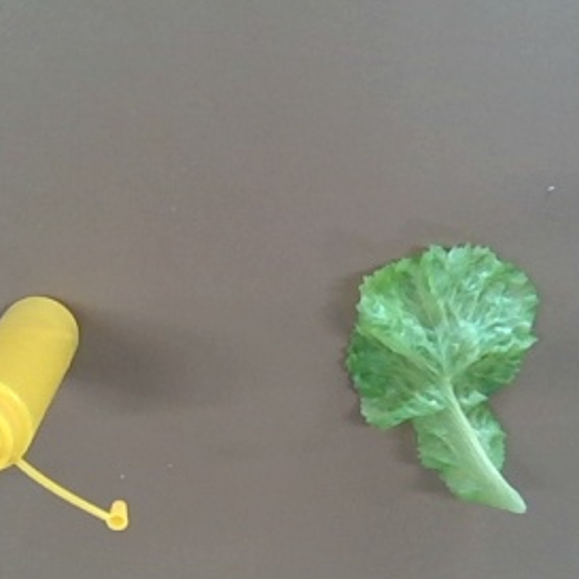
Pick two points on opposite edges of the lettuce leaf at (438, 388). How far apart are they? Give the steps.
Real size ≈ 13.7 cm
Endpoints: (433, 468), (447, 248)
Size in pixels = √((447 − 433)² + (468 − 248)²) = 220 px
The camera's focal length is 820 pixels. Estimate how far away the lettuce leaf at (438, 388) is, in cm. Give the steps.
Distance = focal length × real size ÷ size in pixels = 820 × 13.7 ÷ 220 = 51.1 cm
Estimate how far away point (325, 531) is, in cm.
55.3
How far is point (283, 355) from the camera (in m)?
0.507
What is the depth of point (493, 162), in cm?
46.6
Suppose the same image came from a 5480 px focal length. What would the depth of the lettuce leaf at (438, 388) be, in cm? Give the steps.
Distance = focal length × real size ÷ size in pixels = 5480 × 13.7 ÷ 220 = 341.3 cm
